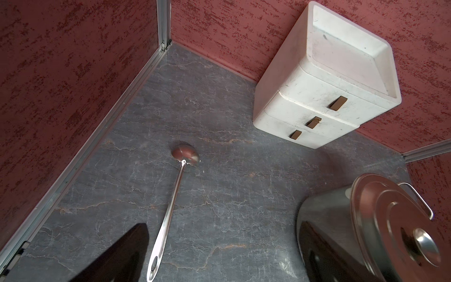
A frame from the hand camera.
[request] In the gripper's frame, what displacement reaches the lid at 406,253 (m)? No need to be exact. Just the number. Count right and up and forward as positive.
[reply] 0.33, -0.21, 0.10
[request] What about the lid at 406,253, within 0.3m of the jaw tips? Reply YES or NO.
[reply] NO
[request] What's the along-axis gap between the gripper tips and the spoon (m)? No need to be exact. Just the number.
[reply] 0.27
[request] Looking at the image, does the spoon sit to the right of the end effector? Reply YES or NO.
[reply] NO
